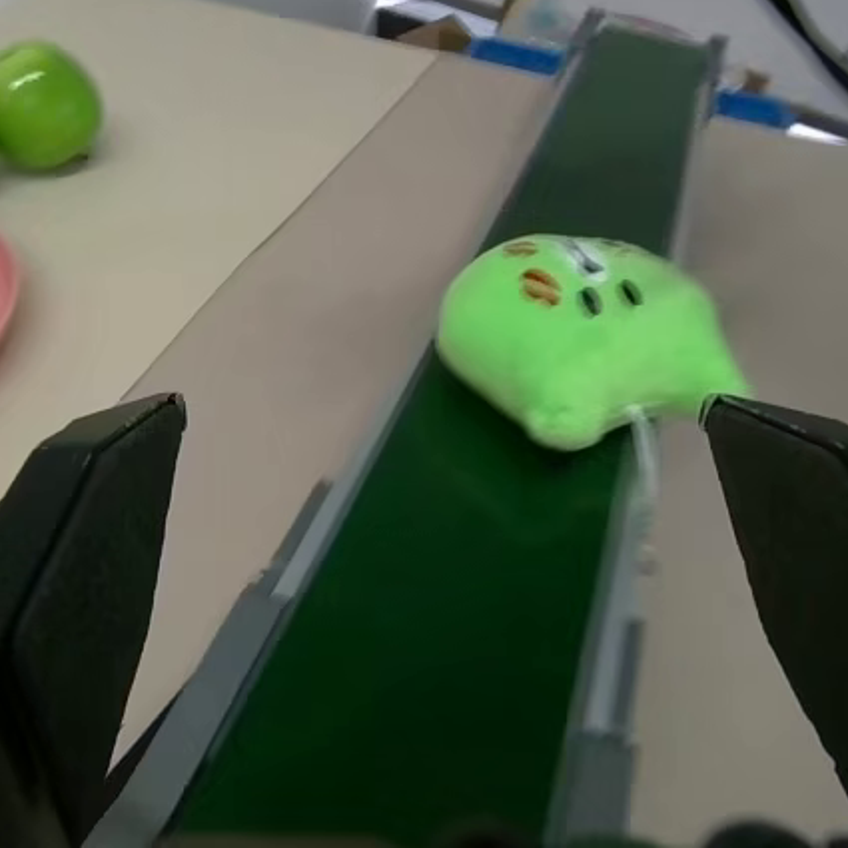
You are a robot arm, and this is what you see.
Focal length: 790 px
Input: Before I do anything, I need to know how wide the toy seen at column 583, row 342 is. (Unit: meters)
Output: 0.09 m
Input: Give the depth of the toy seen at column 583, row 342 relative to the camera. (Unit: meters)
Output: 0.25 m
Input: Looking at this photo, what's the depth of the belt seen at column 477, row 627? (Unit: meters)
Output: 0.22 m
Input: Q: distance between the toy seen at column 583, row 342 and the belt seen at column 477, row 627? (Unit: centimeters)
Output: 9 cm
